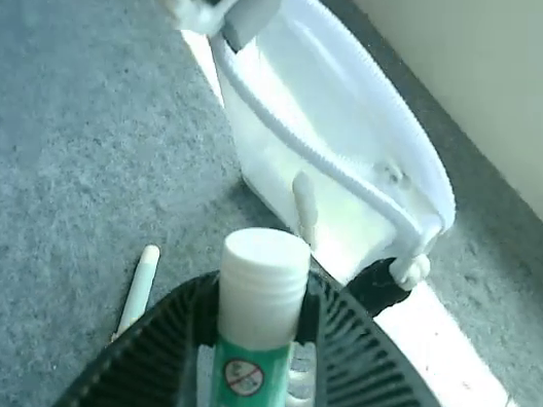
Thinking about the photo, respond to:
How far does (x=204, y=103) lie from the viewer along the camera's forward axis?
1.317 ft

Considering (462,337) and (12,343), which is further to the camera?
(462,337)

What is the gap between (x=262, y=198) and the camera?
0.360 meters

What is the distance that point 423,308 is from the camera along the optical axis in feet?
1.161

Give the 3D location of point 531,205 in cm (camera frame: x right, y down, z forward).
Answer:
(26.4, 0.2, 46.8)

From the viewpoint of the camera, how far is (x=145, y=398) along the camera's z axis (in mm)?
82

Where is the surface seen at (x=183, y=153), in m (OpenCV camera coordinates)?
(-0.069, -0.039, 0.363)

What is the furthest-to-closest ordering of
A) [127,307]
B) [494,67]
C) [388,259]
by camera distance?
[494,67], [127,307], [388,259]

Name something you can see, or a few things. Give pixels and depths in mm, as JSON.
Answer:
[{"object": "glue stick", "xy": [249, 359], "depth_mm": 116}]

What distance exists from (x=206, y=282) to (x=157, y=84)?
1.019ft

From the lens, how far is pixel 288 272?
10.9 cm

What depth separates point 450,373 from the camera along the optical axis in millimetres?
329

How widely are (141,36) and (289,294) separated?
37.7 cm

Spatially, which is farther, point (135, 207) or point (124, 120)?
point (124, 120)

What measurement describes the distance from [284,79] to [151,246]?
172mm

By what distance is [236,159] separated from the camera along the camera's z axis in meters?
0.378

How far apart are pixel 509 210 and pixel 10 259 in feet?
1.405

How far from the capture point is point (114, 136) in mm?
351
